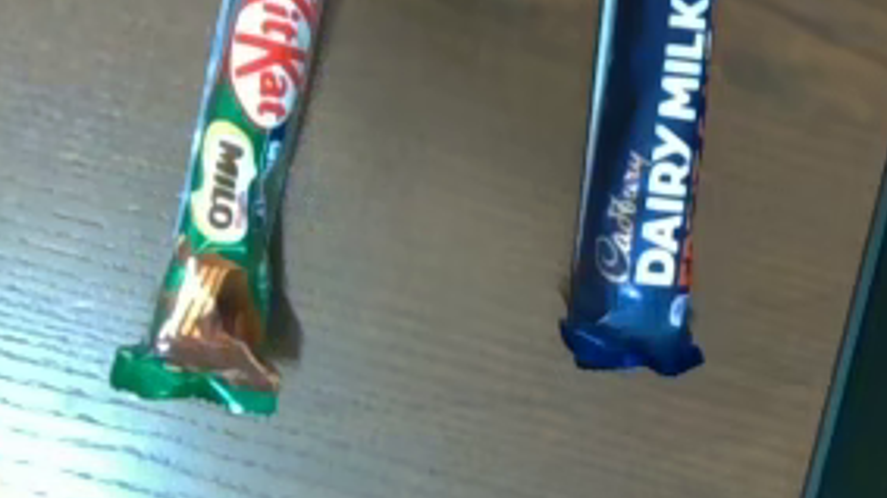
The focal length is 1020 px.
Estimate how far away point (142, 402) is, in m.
0.257
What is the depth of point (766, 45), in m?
0.284
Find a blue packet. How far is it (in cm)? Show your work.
Pixel: (628, 330)
Endpoints: (593, 83), (702, 93)
Apparent size = √((702 - 593)² + (93 - 83)²) = 109 px
True size ≈ 2.9 cm
Depth = focal length × true size / apparent size = 1020 × 2.9 / 109 = 27.1 cm
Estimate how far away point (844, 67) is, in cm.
28.8
